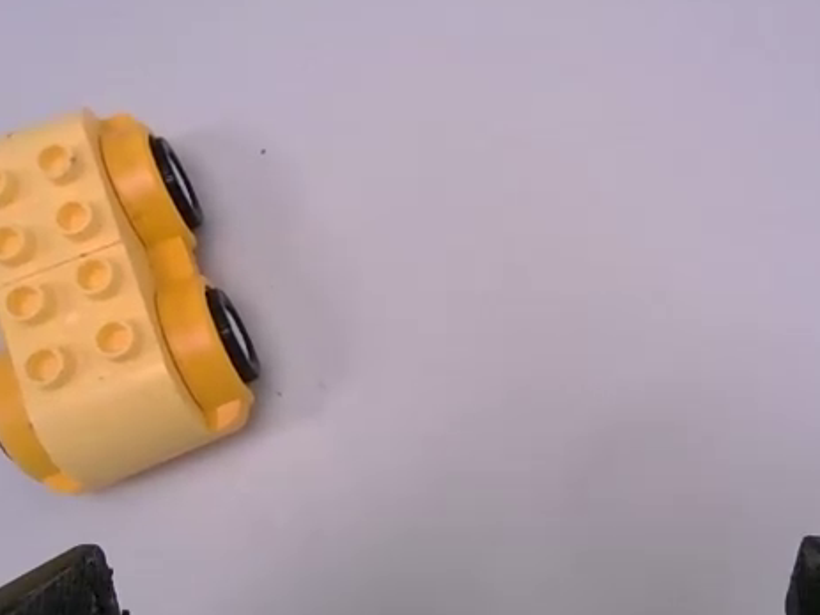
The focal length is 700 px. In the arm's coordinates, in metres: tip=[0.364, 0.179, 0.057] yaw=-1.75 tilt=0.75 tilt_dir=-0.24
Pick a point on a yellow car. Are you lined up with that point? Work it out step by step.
Yellow car: pixel (89, 302)
Spot straight below the gripper: (434, 560)
Gap right in the image ≈ -0.081 m
Gap up in the image ≈ 0.058 m
Image right, in the arm's axes = (cos(yaw), sin(yaw)) = (cos(-1.75), sin(-1.75)) = (-0.178, -0.984)
Image up, in the arm's axes = (-sin(yaw), cos(yaw)) = (0.984, -0.178)
Move = gap right × image right + gap up × image up = -0.081 × (-0.178, -0.984) + 0.058 × (0.984, -0.178) = (0.071, 0.069) m
Target = tip + move = (0.364, 0.179) + (0.071, 0.069) = (0.435, 0.248) m
Distance to move = √(0.071² + 0.069²) = 0.099 m
Lined up (within 0.02 m)? 0.099 ≥ 0.02, so no
